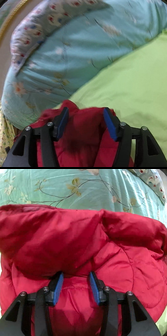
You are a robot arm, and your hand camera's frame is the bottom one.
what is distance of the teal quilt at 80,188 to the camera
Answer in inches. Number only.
7.1
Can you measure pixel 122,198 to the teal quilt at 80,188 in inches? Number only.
6.3
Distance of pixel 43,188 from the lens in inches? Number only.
6.1
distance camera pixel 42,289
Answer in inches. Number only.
2.6
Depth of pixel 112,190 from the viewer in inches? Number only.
7.6
